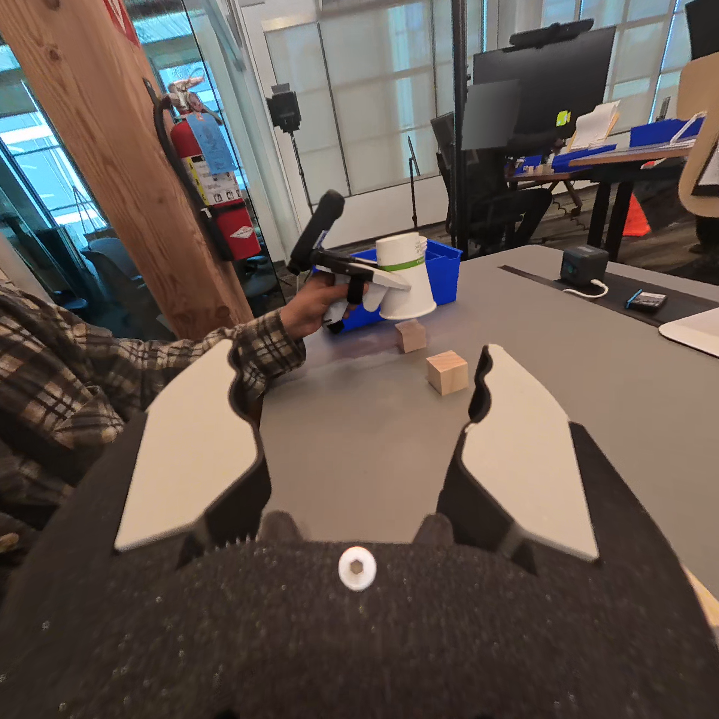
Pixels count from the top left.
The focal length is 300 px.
Input: Give me the depth of the cup at column 410, row 299.
[A] 64.9 centimetres [B] 28.8 centimetres [C] 19.2 centimetres [D] 43.2 centimetres
Output: [D]
Input: How far is the spot at pixel column 1, row 472 away from the cubes at column 410, row 336?
[A] 46.7 centimetres [B] 95.2 centimetres
Output: [A]
Input: For this image, determine the depth of the spot at pixel column 335, row 159.
[A] 467.1 centimetres [B] 235.7 centimetres
Output: [A]
Input: Tell me the distance from the viewpoint to the cubes at column 410, row 336.
[A] 87.3 centimetres [B] 48.9 centimetres
Output: [B]
Input: What depth does the camera see the spot at pixel column 192, row 596 at?
[A] 4.5 centimetres [B] 8.5 centimetres
Output: [A]
Input: From this vantage point, how far off is the spot at pixel column 1, row 472?
[A] 25.0 centimetres [B] 36.2 centimetres [C] 17.3 centimetres
Output: [A]
